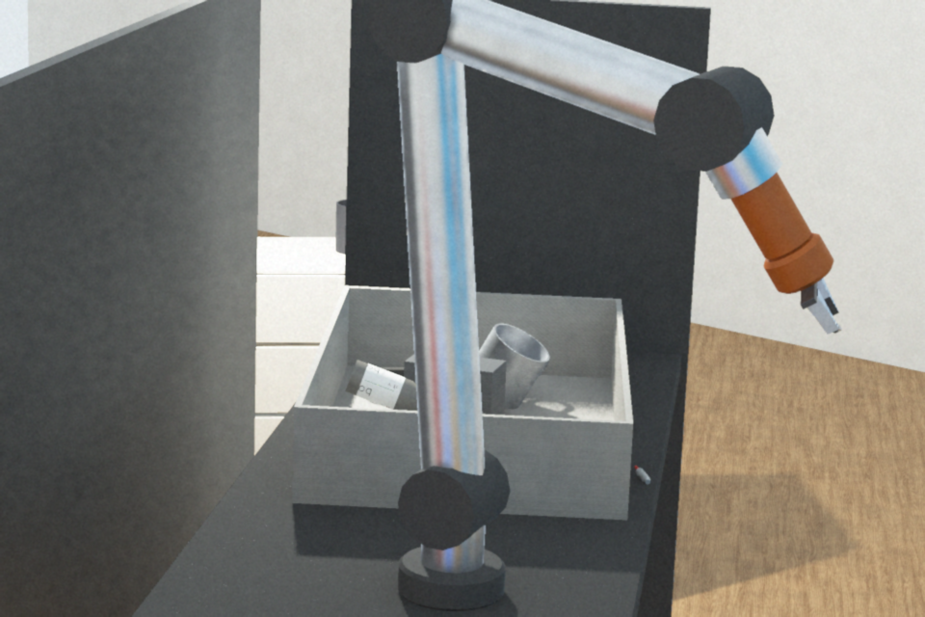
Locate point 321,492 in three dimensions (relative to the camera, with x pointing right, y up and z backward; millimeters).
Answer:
(-168, -219, -2614)

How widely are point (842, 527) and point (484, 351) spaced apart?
2000 mm

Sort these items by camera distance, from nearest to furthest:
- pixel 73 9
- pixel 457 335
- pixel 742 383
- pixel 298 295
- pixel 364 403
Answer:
pixel 457 335 → pixel 364 403 → pixel 298 295 → pixel 742 383 → pixel 73 9

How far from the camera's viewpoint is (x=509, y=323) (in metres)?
3.164

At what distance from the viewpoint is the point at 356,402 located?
3.015 m

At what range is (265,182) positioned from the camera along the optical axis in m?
7.372

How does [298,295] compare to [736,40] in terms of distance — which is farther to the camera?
[736,40]

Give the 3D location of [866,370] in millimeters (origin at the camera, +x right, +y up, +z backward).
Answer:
(1107, -170, -6007)

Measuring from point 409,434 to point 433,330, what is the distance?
13.76 inches

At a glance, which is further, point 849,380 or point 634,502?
point 849,380

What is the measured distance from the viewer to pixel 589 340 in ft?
10.382

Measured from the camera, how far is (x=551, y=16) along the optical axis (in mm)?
3230

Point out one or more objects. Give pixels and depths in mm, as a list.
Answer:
- bottle (383, 388): 2773 mm

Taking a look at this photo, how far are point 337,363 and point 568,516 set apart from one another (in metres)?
0.551

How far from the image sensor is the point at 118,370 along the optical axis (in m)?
2.699

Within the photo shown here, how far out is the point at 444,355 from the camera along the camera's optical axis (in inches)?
89.35

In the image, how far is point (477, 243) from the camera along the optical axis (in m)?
3.330

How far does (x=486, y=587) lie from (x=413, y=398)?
50.5 cm
